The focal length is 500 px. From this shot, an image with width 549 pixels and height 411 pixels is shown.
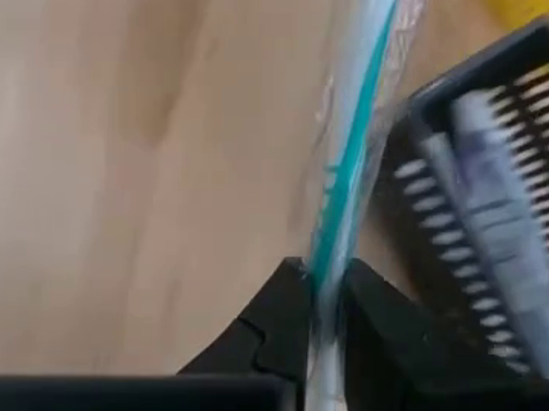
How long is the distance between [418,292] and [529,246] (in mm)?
59

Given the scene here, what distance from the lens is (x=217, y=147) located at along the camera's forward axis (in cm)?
18.0

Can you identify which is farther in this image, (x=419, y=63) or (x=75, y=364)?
(x=419, y=63)

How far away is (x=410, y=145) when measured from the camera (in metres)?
0.16

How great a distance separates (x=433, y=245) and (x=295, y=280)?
0.10m

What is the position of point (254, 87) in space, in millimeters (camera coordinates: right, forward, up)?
(-8, 191, 46)

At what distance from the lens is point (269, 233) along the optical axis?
184mm

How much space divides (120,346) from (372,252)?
10.3 cm

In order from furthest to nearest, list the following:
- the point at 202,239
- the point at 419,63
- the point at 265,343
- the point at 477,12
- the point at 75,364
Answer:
the point at 477,12
the point at 419,63
the point at 202,239
the point at 75,364
the point at 265,343

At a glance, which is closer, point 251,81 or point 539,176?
point 251,81

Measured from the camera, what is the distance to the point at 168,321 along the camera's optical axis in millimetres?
161

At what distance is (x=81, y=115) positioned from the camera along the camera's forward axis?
15.8cm

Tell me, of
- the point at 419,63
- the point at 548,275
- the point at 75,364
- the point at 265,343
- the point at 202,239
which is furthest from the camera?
the point at 419,63

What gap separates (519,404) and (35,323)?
0.453 feet

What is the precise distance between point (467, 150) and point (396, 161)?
0.08 meters

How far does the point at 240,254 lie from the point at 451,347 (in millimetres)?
116

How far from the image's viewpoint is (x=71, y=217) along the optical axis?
0.498 ft

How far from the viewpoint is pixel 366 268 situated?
0.323 ft

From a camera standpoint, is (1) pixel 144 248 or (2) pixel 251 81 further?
(2) pixel 251 81

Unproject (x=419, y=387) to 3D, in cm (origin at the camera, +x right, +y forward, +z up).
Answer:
(1.7, 5.8, -2.1)

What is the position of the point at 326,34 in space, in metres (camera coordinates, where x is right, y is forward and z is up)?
(0.023, 0.214, 0.075)

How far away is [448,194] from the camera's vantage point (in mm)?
158

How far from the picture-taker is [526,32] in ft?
0.64
